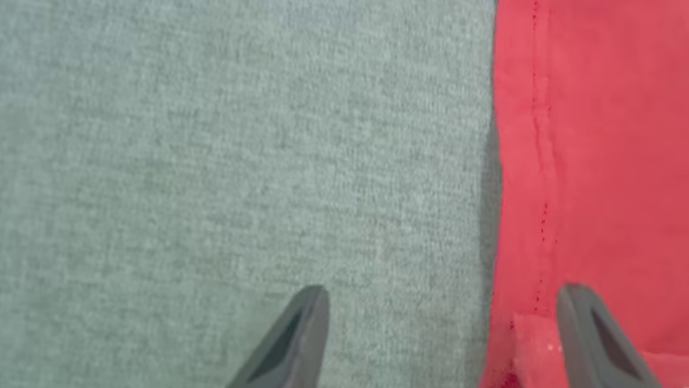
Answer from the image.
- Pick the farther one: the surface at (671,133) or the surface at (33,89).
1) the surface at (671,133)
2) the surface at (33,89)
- 1
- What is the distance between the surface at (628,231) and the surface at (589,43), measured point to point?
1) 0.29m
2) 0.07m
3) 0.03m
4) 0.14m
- 2
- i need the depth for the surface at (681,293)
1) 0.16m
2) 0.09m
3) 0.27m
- 1
